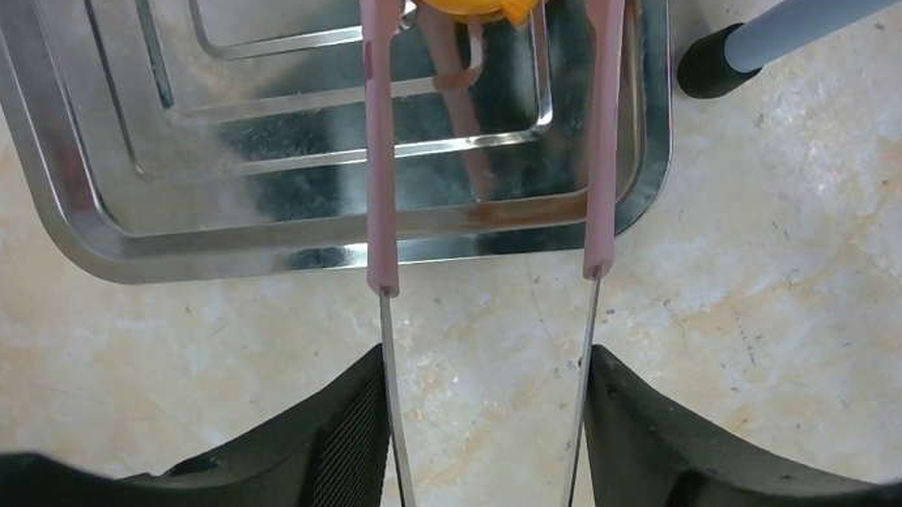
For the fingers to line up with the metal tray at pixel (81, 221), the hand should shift 0.18 meters left.
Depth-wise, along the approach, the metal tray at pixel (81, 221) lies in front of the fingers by 0.09 meters.
